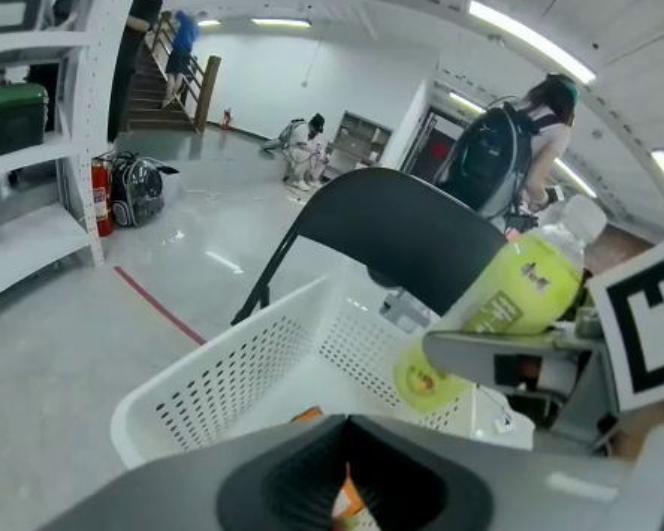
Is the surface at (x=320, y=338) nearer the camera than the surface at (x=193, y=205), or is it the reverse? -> the surface at (x=320, y=338)
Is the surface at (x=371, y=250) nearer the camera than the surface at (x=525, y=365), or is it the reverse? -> the surface at (x=525, y=365)
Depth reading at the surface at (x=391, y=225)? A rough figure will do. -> roughly 39 centimetres
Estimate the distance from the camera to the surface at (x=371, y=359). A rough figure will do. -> roughly 38 centimetres
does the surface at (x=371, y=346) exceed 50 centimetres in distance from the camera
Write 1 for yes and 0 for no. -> 0
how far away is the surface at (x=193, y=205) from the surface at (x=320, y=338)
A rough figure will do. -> roughly 175 centimetres
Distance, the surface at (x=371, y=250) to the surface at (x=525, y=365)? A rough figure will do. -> roughly 32 centimetres
